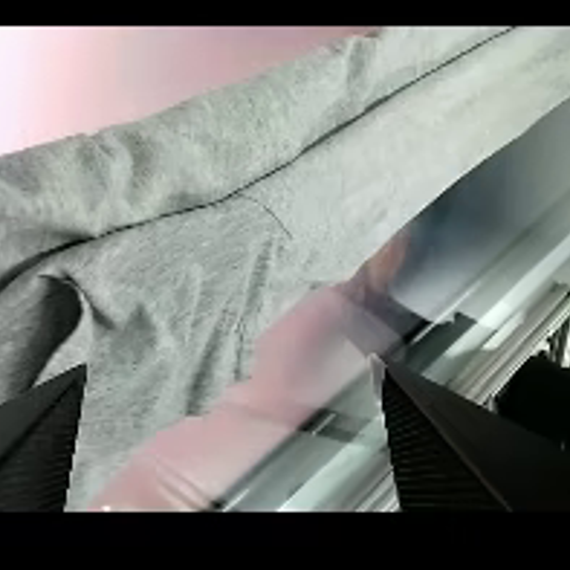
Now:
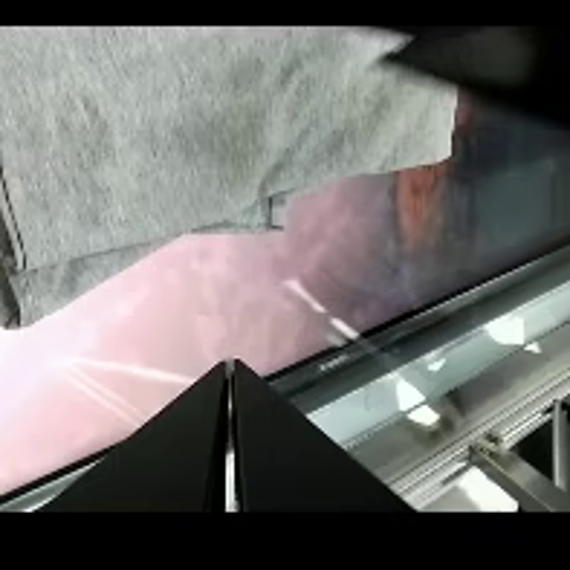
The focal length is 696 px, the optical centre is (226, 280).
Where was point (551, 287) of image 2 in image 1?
[493, 303]
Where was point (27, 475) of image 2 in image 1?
out of view
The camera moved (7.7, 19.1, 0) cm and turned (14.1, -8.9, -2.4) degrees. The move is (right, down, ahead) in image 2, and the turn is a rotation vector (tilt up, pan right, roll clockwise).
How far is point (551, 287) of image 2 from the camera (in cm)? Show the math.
Same point in image 1: (493, 303)
Lens distortion: small
Corrected for the turn = (493, 303) rotated by (-14.1, 8.9, 2.4) degrees = (637, 504)
Disparity in y = 504 - 287 = 217 px
Pixels from centre = 504 - 280 = 224 px
Depth = (focal length * move down - pixels from centre * move ahead) / disparity = (696 * 19.1 - 224 * 0) / 217 = (13293.6 - 0) / 217 = 13293.6 / 217 = 61.3 cm
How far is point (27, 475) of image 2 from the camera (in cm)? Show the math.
Same point in image 1: out of view, so can't triangulate
Depth by eye: about 36.3 cm
